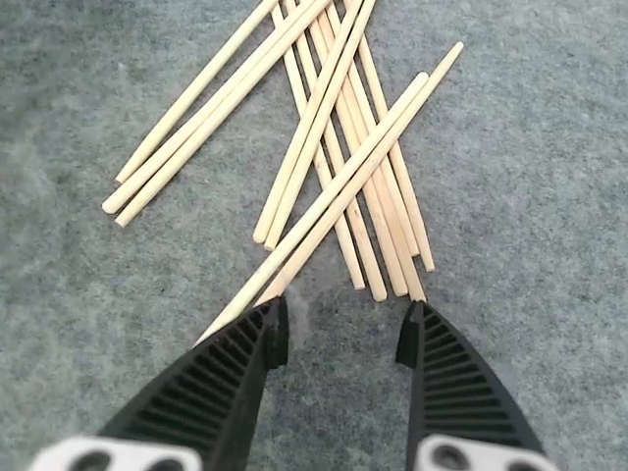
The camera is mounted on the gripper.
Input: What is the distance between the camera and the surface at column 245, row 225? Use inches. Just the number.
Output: 7.3
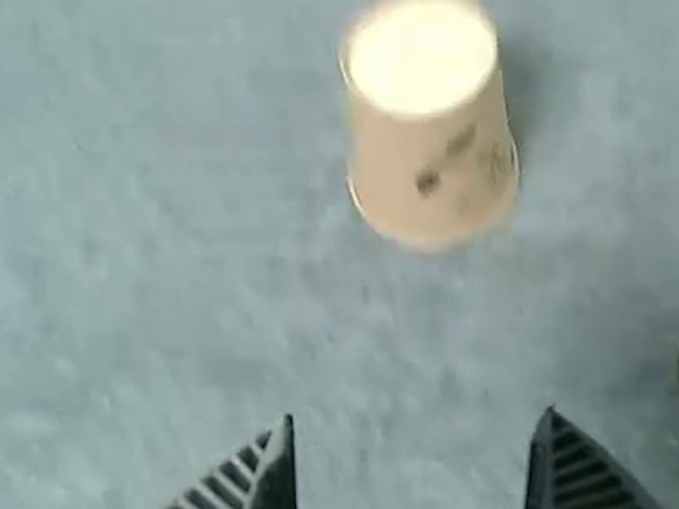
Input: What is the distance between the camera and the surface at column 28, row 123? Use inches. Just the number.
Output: 13.8
